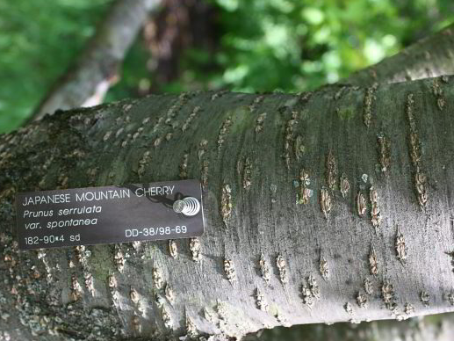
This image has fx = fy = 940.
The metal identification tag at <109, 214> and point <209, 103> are 8.1 centimeters apart.
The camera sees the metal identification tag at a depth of 44.1 centimeters.
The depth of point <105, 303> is 45.2 centimeters.
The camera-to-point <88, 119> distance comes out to 48.1 centimeters.
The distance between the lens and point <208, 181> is 43.6 centimeters.
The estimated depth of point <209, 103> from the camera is 47.6 centimeters.
